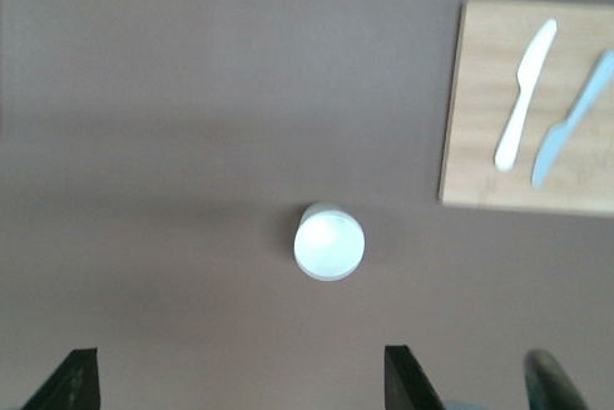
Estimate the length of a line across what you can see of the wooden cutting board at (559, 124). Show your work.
Actual size ≈ 24.3 cm
Opposite edges: (555, 211), (567, 4)
Size in pixels = √((567 − 555)² + (211 − 4)²) = 207 px
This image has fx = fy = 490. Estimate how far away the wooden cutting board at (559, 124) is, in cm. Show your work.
Distance = focal length × actual size / size in pixels = 490 × 24.3 / 207 = 57.5 cm
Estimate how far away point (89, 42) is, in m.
0.575
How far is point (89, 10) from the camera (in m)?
0.568
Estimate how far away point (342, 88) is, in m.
0.581
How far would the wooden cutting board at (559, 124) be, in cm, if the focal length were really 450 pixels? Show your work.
Distance = focal length × actual size / size in pixels = 450 × 24.3 / 207 = 52.8 cm
